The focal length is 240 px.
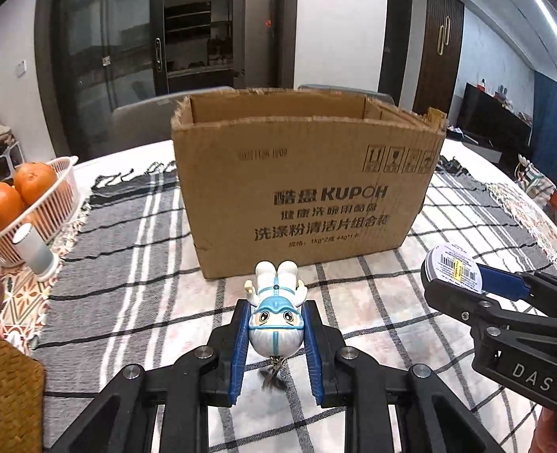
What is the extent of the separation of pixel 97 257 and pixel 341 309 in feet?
0.965

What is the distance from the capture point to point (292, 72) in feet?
3.964

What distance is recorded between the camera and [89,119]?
1104mm

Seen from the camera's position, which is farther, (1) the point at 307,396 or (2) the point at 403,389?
(1) the point at 307,396

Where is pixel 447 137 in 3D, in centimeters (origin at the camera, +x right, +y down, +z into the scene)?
(191.8, -105.9, 215.8)

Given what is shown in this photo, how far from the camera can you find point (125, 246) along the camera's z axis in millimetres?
262

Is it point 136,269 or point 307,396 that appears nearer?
point 307,396

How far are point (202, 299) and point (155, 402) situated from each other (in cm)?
16.1

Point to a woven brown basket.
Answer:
(6,405)

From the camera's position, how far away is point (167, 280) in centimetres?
22.8

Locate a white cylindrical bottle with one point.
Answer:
[35,250]

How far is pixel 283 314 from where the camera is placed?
0.330 feet

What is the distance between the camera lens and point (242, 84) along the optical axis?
140.9 cm

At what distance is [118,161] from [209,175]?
1.534ft

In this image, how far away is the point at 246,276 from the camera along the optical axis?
0.236 m

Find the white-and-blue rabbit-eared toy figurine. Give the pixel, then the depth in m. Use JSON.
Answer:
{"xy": [277, 318], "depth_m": 0.099}

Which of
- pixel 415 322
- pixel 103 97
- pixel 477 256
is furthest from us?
pixel 103 97

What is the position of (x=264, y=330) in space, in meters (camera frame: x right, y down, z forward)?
(-0.006, 0.044, 0.096)

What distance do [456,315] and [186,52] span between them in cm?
374.8

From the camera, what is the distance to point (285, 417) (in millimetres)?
138
